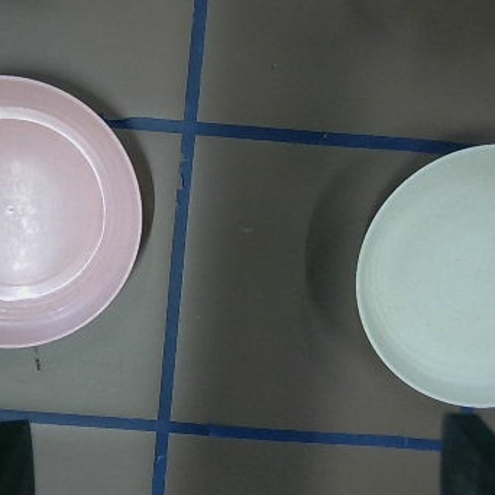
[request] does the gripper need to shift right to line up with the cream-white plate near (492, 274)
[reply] Yes.
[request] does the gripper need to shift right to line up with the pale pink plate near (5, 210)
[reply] No.
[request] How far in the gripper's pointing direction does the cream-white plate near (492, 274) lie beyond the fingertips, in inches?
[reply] 13.9 in.
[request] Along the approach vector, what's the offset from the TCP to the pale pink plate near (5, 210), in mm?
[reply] 349 mm.
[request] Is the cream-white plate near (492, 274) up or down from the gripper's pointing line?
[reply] Down.
